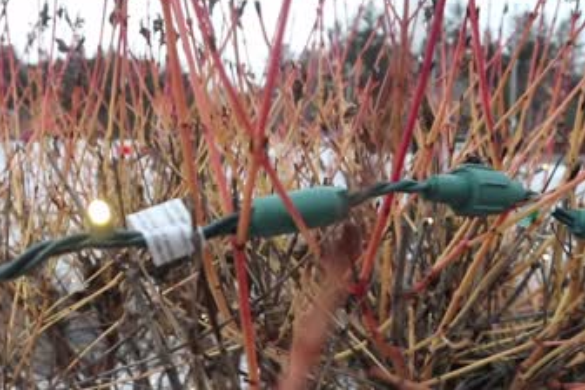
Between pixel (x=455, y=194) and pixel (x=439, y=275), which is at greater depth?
Comparing pixel (x=455, y=194) with pixel (x=439, y=275), the object at greater depth is pixel (x=439, y=275).

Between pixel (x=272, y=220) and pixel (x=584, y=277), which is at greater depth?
Comparing pixel (x=272, y=220) with pixel (x=584, y=277), the object at greater depth is pixel (x=584, y=277).

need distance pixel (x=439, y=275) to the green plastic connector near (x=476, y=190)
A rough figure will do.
Going straight from pixel (x=439, y=275) to the green plastic connector near (x=476, y=190) covers 183 mm.

